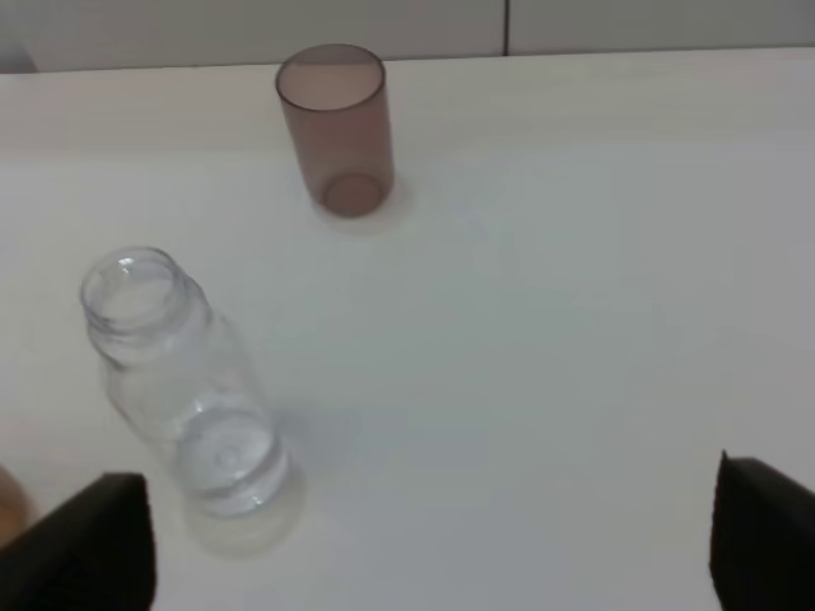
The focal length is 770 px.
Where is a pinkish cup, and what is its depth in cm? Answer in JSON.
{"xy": [334, 127], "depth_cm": 49.6}
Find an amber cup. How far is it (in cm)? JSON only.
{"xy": [7, 503], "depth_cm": 41.3}
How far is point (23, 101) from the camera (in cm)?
65.1
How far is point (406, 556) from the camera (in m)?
0.398
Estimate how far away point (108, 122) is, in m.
0.633
